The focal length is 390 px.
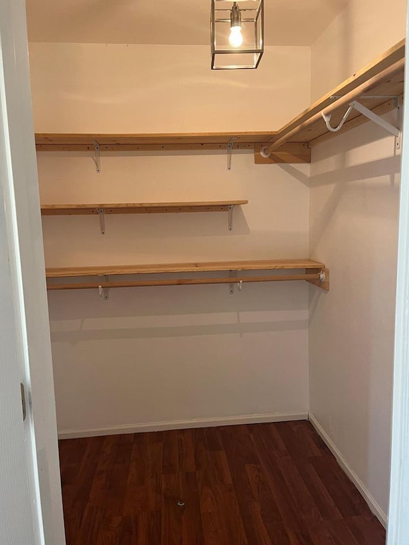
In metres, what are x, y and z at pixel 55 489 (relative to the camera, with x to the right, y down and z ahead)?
(-0.33, 0.49, 0.89)

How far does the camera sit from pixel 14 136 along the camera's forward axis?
0.73 meters

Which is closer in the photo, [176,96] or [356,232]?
[356,232]

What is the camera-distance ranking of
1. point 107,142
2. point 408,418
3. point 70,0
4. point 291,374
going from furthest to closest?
1. point 291,374
2. point 107,142
3. point 70,0
4. point 408,418

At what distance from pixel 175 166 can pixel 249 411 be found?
6.13 ft

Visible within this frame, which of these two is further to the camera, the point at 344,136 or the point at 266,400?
the point at 266,400

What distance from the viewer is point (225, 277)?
2.77 meters

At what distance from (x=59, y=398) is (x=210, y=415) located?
3.59 feet

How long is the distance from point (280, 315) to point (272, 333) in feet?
0.48

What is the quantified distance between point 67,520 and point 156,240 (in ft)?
5.56

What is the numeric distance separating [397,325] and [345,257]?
63.1 inches

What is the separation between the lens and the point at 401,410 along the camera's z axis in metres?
0.75

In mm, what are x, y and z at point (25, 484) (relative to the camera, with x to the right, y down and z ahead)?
(-364, 430, 801)

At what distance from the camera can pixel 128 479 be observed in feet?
7.75

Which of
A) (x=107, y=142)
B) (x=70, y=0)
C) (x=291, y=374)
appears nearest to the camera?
(x=70, y=0)

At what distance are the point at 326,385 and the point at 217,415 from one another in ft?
2.75

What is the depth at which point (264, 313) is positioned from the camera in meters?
2.87

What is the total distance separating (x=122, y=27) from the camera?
2.30m

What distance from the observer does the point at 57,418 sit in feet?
9.18

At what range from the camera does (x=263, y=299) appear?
2857mm

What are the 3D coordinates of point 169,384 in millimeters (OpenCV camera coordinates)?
(-259, 821, 2872)

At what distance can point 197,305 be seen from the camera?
2.81 meters
